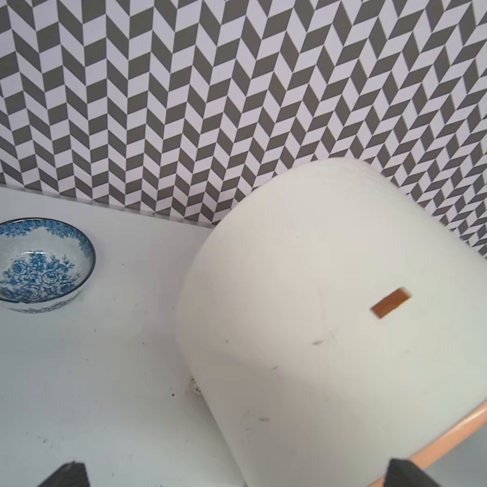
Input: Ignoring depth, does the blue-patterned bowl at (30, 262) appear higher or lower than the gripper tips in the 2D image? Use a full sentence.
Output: In the 2D image, the blue-patterned bowl at (30, 262) appears higher than the gripper tips.
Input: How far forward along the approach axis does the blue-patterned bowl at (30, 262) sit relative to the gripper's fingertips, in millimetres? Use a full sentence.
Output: Projected onto the approach axis, the distance from the fingertips to the blue-patterned bowl at (30, 262) comes to 294 millimetres.
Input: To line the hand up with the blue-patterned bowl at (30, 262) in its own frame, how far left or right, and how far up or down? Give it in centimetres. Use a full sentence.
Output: The alignment correction needed for the blue-patterned bowl at (30, 262) in the end effector's frame is 23.1 centimetres left and 5.9 centimetres down.
